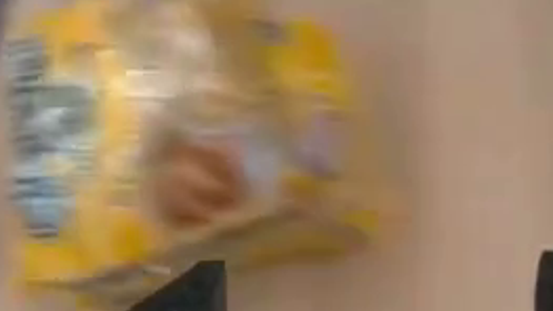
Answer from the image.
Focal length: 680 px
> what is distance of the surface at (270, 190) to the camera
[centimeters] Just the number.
23.1
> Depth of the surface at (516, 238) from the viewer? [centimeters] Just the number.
26.0
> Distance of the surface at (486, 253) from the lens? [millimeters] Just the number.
260
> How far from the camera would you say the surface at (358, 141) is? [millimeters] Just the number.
276
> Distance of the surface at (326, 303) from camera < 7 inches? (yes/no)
no
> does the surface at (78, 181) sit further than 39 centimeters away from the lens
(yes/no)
no
